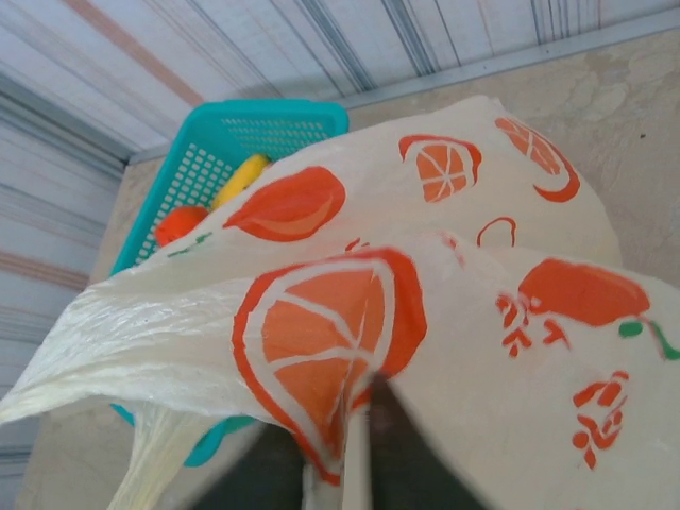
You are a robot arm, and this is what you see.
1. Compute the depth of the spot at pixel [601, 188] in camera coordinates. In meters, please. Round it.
0.35
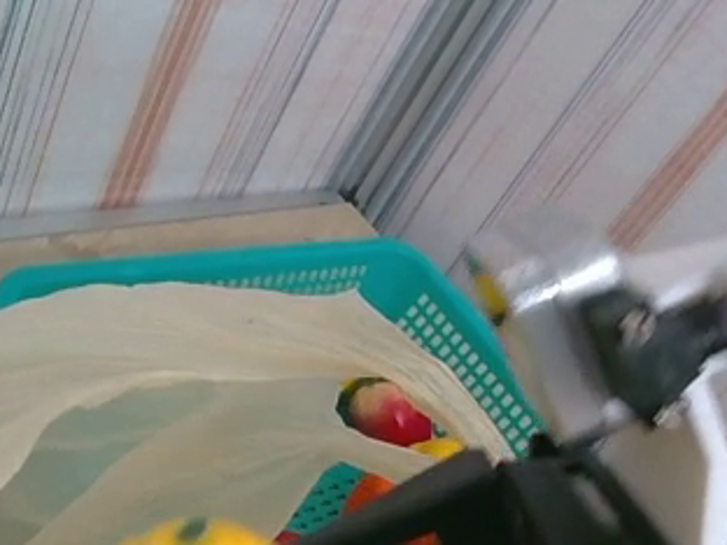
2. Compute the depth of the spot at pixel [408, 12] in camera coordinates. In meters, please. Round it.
0.86
